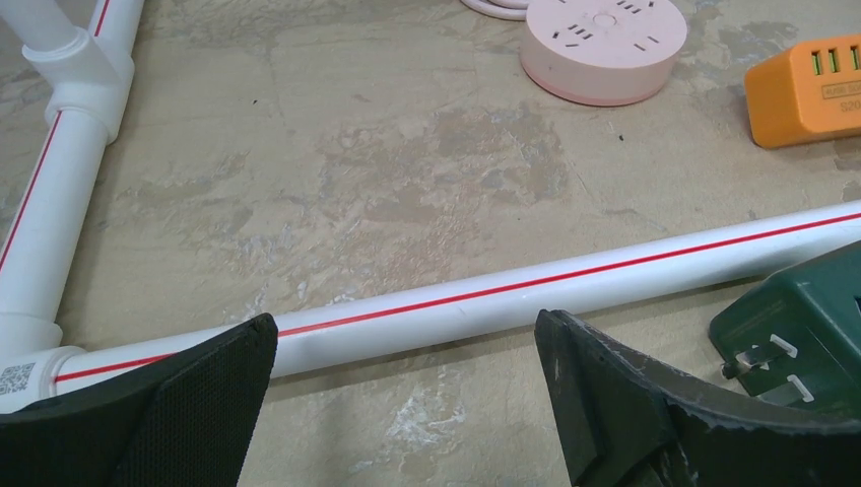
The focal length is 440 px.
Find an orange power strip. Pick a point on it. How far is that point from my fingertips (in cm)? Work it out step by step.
Where the fingertips would meet: at (413, 319), depth ≈ 14.8 cm
Orange power strip: at (802, 86), depth ≈ 22.4 cm
Forward = object depth − fingertip depth = 22.4 − 14.8 = 7.6 cm
Right of the fingertips ≈ 19.8 cm
Down from the fingertips ≈ -10.8 cm
Straight-line distance = √(forward² + right² + down²) = √(7.6² + 19.8² + (-10.8)²) = 23.8 cm
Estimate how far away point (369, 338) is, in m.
0.172
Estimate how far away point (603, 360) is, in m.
0.097
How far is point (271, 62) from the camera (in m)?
0.308
